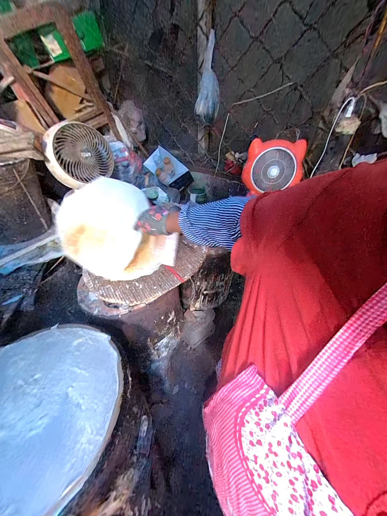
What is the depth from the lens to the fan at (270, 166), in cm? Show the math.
Edges: (242, 170), (303, 170)
Real size parallel to the image plane ≈ 27.8 cm
Apparent size = 303 − 242 = 61 px
Focal length ≈ 190 px
Distance = focal length × real size ÷ apparent size = 190 × 27.8 ÷ 61 = 86.6 cm
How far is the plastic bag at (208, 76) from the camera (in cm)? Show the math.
Edges: (214, 30), (197, 116)
Real size parallel to the image plane ≈ 44.4 cm
Apparent size = √((214 − 197)² + (116 − 30)²) = 88 px
Distance = focal length × real size ÷ apparent size = 190 × 44.4 ÷ 88 = 95.9 cm
